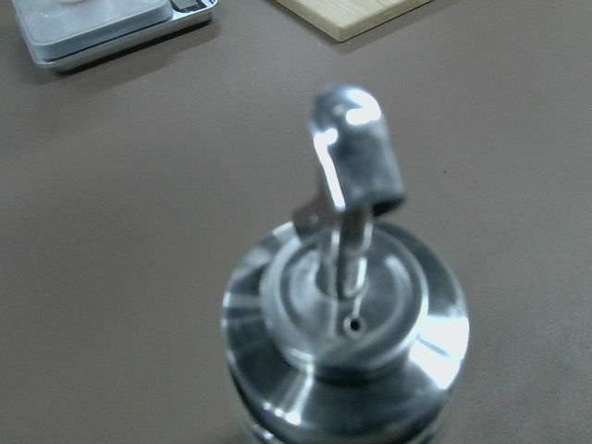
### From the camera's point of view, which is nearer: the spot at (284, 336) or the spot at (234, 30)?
spot at (284, 336)

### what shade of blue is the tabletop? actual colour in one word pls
Brown

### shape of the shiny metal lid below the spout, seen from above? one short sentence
The metal lid is round.

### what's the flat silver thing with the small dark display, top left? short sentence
It looks like a digital scale.

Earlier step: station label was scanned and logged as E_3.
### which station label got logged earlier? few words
Station label E_3

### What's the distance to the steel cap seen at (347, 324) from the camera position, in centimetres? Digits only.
8.0

